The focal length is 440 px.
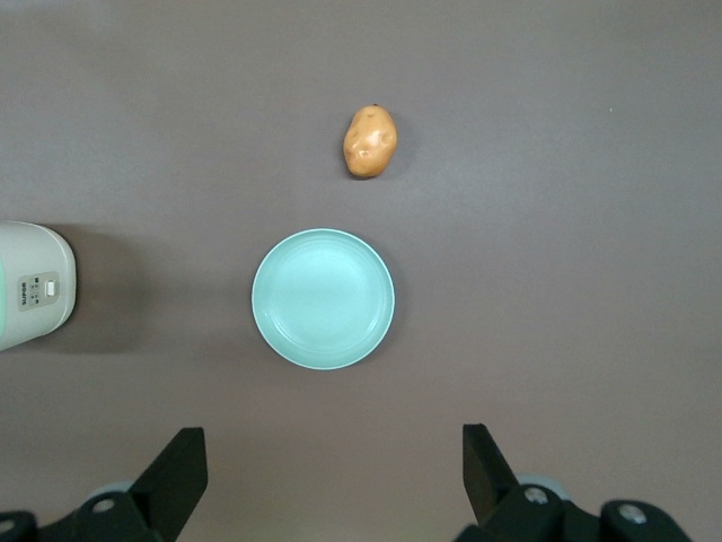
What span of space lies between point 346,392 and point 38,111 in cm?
59.2

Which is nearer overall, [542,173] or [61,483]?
[542,173]

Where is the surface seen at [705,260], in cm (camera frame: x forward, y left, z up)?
(61.7, -48.7, 1.7)

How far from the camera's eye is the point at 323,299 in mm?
616

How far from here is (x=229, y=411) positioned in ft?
2.131

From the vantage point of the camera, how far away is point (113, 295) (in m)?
0.633

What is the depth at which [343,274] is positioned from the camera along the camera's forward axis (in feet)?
2.007

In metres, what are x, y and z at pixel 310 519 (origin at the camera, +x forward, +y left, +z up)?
(0.667, 0.085, -0.384)

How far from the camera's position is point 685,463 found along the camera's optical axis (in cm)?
65.2

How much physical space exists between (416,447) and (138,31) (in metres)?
0.714

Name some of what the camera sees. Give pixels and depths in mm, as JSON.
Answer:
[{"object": "pale green plate", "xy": [322, 298], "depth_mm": 616}]

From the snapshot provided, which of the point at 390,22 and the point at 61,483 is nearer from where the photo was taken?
the point at 390,22

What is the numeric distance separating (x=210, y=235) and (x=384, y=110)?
298mm

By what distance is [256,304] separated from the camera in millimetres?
606

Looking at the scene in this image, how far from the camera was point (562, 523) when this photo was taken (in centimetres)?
8.7

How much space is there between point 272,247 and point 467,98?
1.122 feet

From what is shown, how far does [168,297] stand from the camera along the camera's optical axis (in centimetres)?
63.2
